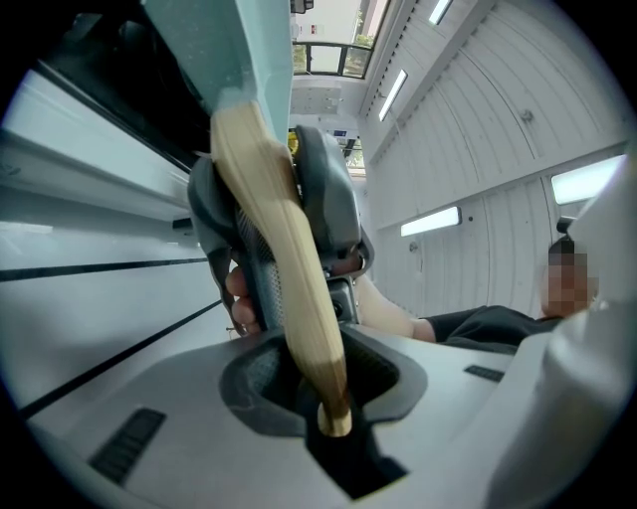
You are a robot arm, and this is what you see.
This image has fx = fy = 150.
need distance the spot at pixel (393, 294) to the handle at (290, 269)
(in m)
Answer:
3.29 m
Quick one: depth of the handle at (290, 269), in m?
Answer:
0.07 m
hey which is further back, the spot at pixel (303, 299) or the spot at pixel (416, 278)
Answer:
The spot at pixel (416, 278)
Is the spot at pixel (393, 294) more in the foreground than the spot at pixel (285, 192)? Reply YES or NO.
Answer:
NO
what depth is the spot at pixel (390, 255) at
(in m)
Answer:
2.90 m
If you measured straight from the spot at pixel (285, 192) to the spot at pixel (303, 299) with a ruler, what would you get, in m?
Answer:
0.05 m
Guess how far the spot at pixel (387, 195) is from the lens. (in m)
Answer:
2.88 m
